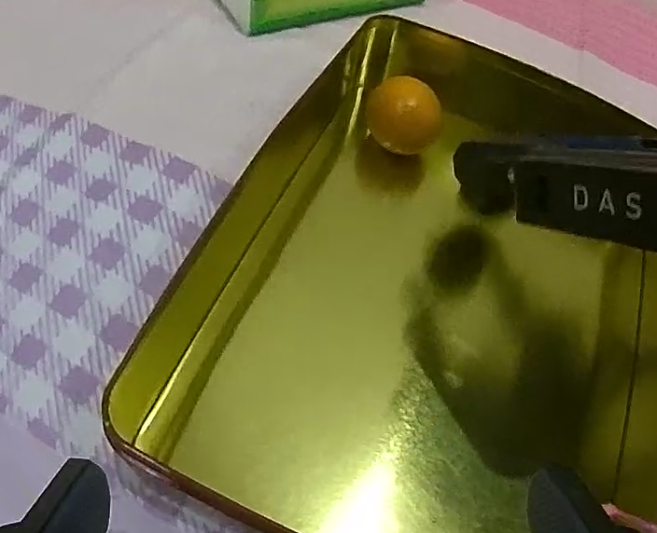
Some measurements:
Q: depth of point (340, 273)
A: 9.3 inches
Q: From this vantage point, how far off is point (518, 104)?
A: 10.9 inches
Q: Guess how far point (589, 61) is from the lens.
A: 14.3 inches
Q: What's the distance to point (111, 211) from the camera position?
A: 9.4 inches
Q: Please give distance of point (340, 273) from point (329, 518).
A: 3.9 inches
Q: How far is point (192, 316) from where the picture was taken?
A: 7.6 inches
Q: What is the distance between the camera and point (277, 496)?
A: 7.2 inches
